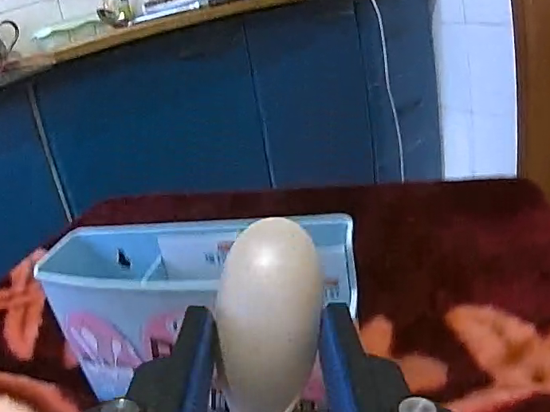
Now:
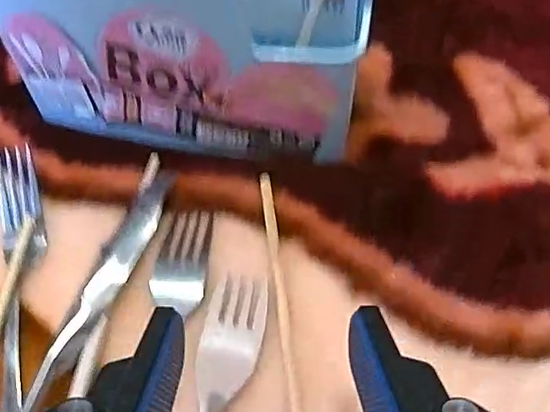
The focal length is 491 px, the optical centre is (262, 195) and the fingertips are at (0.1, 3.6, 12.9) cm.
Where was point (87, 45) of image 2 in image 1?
[134, 339]
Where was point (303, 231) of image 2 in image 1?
out of view
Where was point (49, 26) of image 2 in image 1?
[103, 323]
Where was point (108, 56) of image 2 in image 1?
[152, 348]
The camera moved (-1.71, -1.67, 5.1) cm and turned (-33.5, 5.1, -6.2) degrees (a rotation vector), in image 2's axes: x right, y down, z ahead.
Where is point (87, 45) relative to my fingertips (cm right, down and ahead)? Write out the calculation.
Match in image 1: (134, 339)
Lens distortion: too large to triangulate
Depth ≈ 20.7 cm
Right of the camera ≈ -8.0 cm
Down from the camera ≈ -6.9 cm
From the fingertips = (right, down, depth) - fingertips = (-8.0, -6.9, 20.7) - (0.1, 3.6, 12.9) = (-8.1, -10.5, 7.8) cm
Is that point where the fingertips would close? no
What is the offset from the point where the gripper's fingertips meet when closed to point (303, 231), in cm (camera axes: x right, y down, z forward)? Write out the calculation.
Match in image 1: out of view, so can't triangulate
Depth ≈ 22.6 cm
Right of the camera = (x - centre x) × depth / focal length = (303 - 262) × 22.6 / 491 = 1.9 cm
Down from the camera = (y - centre y) × depth / focal length = (231 - 195) × 22.6 / 491 = 1.7 cm
From the fingertips = (right, down, depth) - fingertips = (1.9, 1.7, 22.6) - (0.1, 3.6, 12.9) = (1.8, -1.9, 9.7) cm
Is that point where the fingertips would close? no
